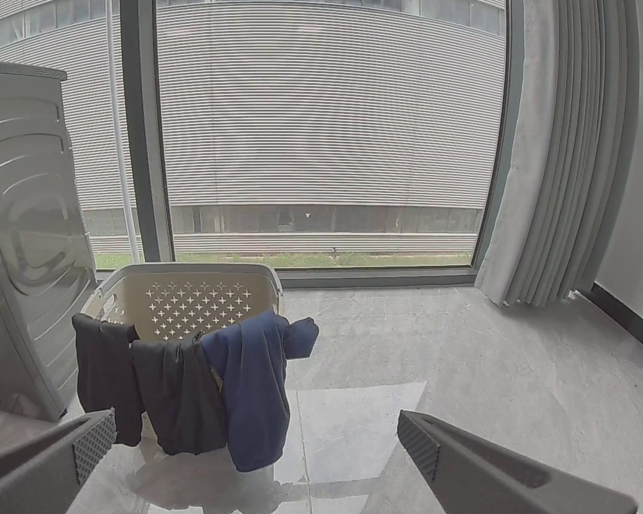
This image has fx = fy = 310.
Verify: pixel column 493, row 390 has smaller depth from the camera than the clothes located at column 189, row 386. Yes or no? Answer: no
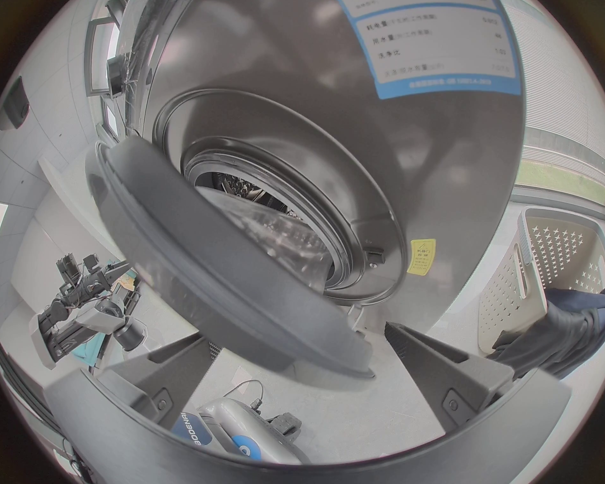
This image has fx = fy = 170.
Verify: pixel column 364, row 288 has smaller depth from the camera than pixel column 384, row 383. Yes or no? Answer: yes
